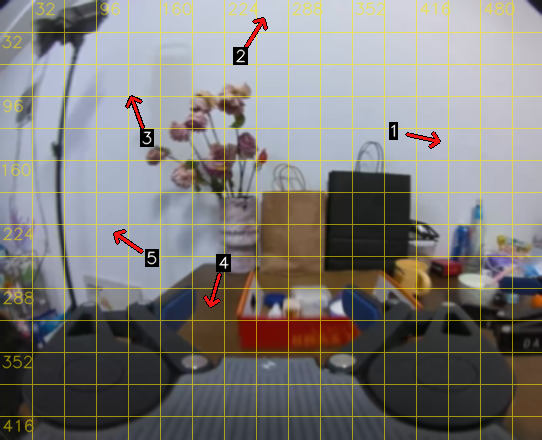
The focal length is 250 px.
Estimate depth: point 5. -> ~99.6 cm
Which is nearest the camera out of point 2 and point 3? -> Point 2
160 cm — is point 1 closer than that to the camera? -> Yes
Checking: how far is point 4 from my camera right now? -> ~57.2 cm
